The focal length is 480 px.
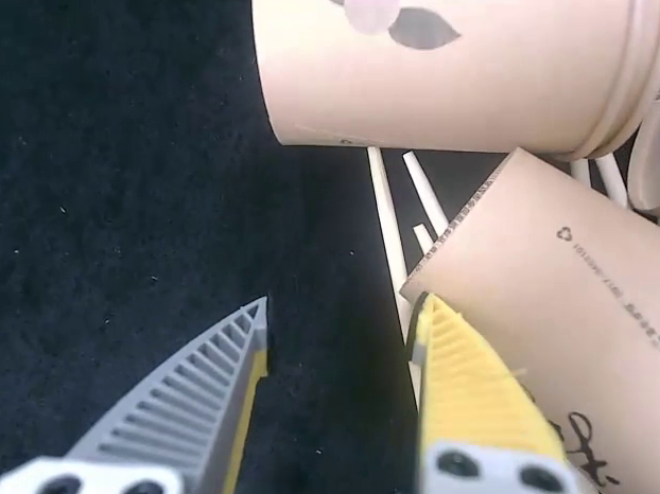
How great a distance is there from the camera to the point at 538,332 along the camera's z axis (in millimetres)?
114

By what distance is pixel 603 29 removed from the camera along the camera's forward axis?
0.113 m

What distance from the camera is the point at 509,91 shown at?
124mm

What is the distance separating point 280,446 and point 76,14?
0.561ft

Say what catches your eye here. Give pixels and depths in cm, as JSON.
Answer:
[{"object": "cup", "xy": [567, 282], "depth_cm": 11.5}]

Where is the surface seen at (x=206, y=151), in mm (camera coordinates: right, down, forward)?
(-44, -35, 173)

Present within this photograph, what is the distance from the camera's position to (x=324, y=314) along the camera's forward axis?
0.169m

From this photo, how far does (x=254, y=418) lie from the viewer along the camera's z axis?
16.5 cm

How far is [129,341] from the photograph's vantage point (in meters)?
0.167

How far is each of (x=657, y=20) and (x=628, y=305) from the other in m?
0.065

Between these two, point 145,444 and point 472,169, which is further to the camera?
point 472,169

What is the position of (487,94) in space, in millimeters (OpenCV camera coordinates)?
(41, -39, 126)

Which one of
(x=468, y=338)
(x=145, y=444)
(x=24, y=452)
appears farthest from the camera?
(x=24, y=452)

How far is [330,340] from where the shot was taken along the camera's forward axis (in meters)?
0.168

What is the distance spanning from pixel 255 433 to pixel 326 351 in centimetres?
3.7

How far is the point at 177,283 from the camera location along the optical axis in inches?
6.66

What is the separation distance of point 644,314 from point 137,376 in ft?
0.492

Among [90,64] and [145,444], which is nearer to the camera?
[145,444]
